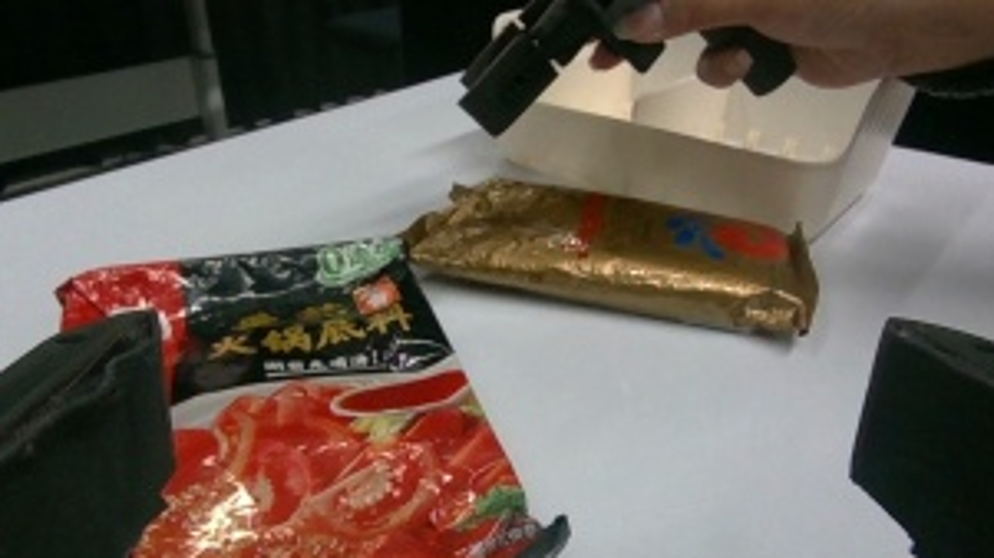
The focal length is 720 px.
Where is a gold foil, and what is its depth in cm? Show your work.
Pixel: (599, 249)
Edges: (423, 218), (817, 289)
Span in pixels = √((817 − 423)² + (289 − 218)²) = 400 px
Actual span ≈ 18.7 cm
Distance from the camera = focal length × actual span ÷ span in pixels = 720 × 18.7 ÷ 400 = 33.7 cm
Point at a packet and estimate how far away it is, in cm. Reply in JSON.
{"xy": [345, 523], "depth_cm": 19.0}
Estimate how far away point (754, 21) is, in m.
0.29
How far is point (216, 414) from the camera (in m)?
0.22
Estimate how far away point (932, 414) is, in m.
0.08
